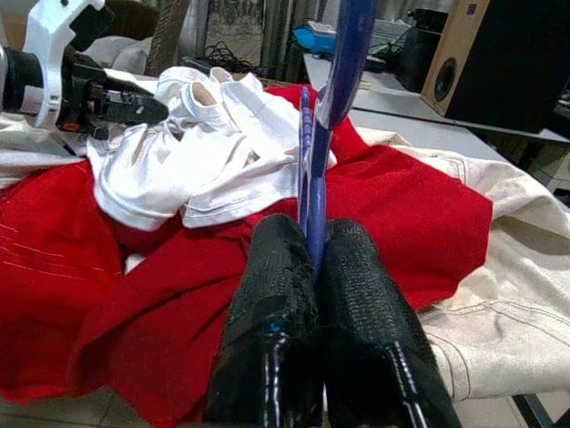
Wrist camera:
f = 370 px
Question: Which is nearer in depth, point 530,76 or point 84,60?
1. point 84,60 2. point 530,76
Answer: 1. point 84,60

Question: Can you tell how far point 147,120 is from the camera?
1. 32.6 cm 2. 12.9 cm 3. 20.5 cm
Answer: 1. 32.6 cm

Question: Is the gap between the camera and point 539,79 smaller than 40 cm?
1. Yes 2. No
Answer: 2. No

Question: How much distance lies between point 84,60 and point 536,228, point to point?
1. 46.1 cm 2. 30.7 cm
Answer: 1. 46.1 cm

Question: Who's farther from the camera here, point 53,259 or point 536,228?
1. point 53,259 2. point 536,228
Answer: 2. point 536,228

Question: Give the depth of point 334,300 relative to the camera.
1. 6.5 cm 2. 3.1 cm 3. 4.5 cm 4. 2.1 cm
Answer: 1. 6.5 cm

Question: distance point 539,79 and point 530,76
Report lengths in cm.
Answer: 2.2 cm

